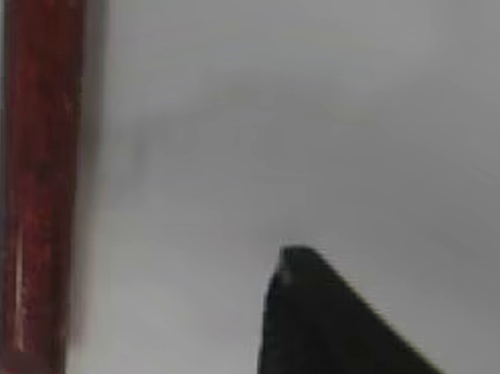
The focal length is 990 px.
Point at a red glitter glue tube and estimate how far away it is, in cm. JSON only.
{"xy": [39, 29], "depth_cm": 16.2}
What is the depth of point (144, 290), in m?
0.194
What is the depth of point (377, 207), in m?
0.182
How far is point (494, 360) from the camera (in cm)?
19.1
